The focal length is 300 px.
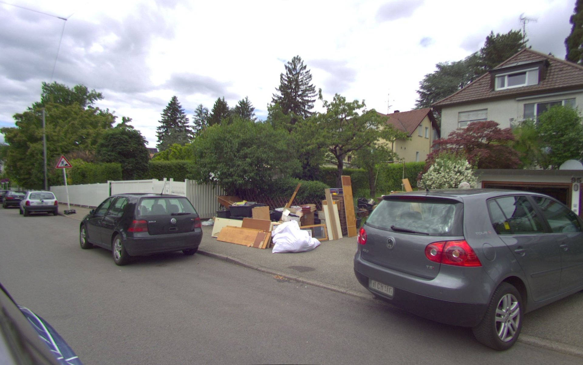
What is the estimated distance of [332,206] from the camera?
8.51 metres

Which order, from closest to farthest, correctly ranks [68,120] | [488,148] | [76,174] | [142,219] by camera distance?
[142,219] → [488,148] → [76,174] → [68,120]

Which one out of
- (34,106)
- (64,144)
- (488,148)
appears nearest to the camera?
(488,148)

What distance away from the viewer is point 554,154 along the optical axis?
46.4 ft

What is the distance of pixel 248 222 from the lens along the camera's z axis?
8025mm

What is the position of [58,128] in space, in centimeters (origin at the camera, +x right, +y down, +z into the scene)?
(-2780, -622, 3681)

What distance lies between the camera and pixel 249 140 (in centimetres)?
1002

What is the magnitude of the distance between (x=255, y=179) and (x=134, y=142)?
887 inches

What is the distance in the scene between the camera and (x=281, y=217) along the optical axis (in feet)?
29.6

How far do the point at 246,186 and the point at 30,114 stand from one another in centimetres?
3564

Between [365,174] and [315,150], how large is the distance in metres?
9.41

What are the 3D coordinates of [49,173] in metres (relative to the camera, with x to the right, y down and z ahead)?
(-24.29, -0.83, 31.01)

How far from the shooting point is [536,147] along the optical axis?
46.3 feet

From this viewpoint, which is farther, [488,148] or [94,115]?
[94,115]

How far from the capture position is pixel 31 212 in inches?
682

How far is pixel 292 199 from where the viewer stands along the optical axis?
32.4 ft

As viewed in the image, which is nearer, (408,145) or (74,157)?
(74,157)

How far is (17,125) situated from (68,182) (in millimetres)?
14803

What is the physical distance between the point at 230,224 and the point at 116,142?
23696 millimetres

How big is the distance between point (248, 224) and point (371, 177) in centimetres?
1195

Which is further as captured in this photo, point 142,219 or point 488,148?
point 488,148

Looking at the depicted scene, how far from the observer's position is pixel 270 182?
10691mm

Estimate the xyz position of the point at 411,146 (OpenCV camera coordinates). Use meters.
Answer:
(14.77, -4.06, 36.02)
